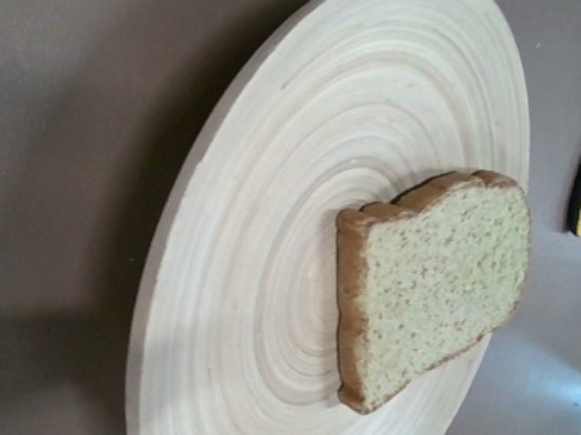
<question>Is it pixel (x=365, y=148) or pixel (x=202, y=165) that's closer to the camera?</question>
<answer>Pixel (x=202, y=165).</answer>
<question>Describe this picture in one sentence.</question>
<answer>A thick slice of bread with a brown crust rests on a pale disc with a ringed, wood-like pattern.</answer>
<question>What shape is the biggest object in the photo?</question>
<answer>Round and flat</answer>
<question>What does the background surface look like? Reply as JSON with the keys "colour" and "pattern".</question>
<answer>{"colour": "greyish brown", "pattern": "plain"}</answer>
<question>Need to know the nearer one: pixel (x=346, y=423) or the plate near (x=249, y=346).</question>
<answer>The plate near (x=249, y=346).</answer>
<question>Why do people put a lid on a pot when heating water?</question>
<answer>A lid keeps the heat in, so the water boils sooner.</answer>
